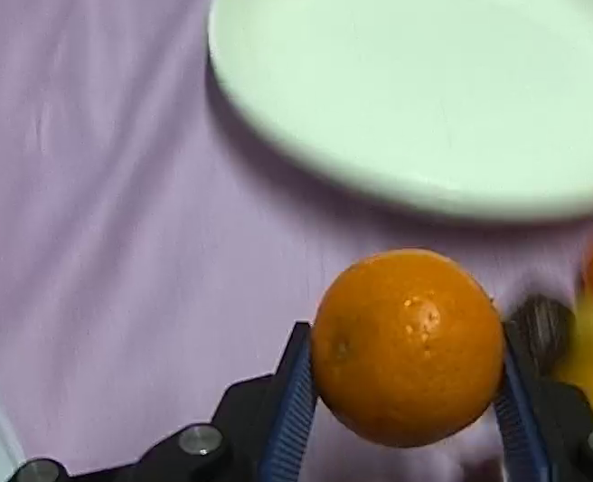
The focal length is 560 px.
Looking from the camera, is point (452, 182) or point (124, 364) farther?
point (452, 182)

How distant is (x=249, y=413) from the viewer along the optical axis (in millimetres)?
89

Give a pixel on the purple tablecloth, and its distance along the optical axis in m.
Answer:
(40, 182), 0.244 m

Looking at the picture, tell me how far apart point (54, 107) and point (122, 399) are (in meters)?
0.166

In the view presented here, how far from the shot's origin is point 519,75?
0.274 m

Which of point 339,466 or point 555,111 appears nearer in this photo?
point 339,466

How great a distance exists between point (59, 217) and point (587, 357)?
21.6 cm

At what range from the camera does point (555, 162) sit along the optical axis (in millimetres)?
237

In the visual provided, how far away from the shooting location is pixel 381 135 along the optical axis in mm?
249

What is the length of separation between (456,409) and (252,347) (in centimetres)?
11.3

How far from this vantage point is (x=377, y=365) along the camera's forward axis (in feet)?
0.323

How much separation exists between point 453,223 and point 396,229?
2.5 cm

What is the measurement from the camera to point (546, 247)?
21.8 centimetres

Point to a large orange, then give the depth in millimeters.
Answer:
[407,348], 98 millimeters

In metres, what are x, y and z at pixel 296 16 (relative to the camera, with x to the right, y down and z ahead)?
(-0.003, -0.126, 0.298)

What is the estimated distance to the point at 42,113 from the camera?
0.888ft

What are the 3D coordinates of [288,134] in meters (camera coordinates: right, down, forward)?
(-0.003, -0.041, 0.212)

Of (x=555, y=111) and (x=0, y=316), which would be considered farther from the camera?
(x=555, y=111)

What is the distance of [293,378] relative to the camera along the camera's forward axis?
9.9cm
